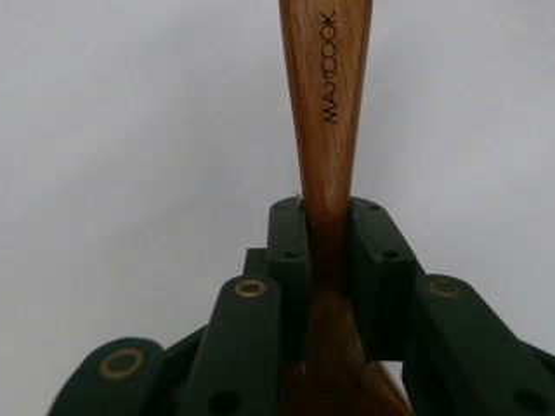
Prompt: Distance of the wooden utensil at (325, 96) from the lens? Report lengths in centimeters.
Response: roughly 8.6 centimeters

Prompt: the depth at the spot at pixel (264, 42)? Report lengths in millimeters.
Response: roughly 166 millimeters

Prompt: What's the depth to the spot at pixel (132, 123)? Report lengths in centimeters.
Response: roughly 15.9 centimeters

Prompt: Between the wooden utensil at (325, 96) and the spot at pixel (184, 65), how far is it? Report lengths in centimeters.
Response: roughly 10.2 centimeters

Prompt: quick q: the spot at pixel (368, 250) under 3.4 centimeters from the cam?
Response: no

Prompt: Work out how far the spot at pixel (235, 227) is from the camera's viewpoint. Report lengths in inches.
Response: roughly 5.8 inches

